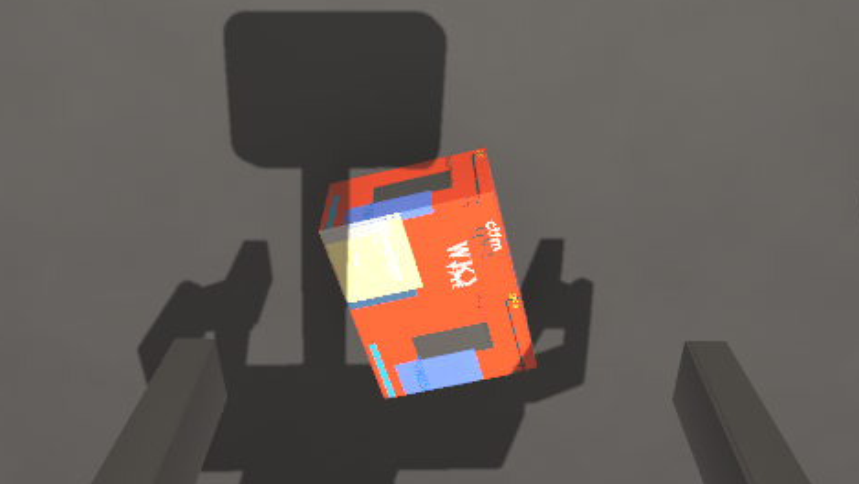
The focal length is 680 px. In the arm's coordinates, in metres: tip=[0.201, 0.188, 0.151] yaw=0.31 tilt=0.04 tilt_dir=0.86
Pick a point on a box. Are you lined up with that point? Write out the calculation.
Box: at (429, 274)
Where the gripper would land: (436, 152)
Error right in the picture ~ -0.003 m
Error up in the picture ~ -0.025 m
Picture right, in the arm's axes = (cos(yaw), sin(yaw)) = (cos(0.31), sin(0.31)) = (0.952, 0.305)
Picture up, in the arm's axes = (-sin(yaw), cos(yaw)) = (-0.305, 0.952)
Move = error right * picture right + error up * picture up = -0.003 * (0.952, 0.305) + (-0.025) * (-0.305, 0.952) = (0.005, -0.025) m
Target = tip + move = (0.201, 0.188) + (0.005, -0.025) = (0.206, 0.163) m
Distance to move = sqrt(0.005**2 + (-0.025)**2) = 0.025 m
Lined up (within 0.02 m)? 0.025 >= 0.02, so no
